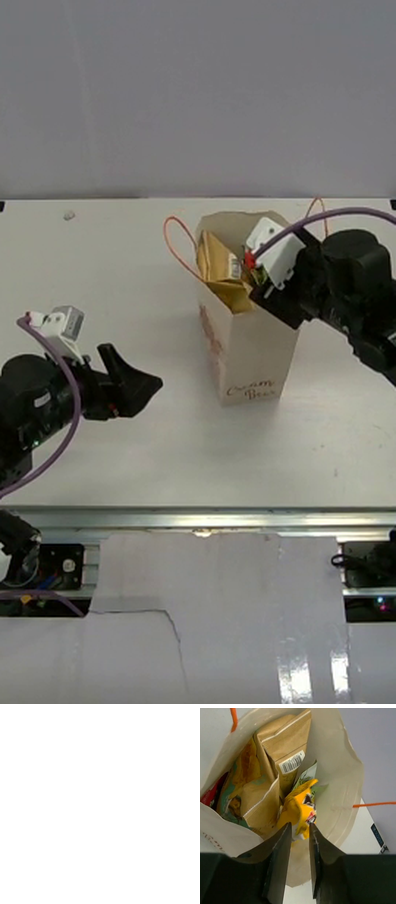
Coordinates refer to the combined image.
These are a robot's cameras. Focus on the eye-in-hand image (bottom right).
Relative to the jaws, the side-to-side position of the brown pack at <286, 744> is 2 cm to the left.
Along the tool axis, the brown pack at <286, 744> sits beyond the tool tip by 12 cm.
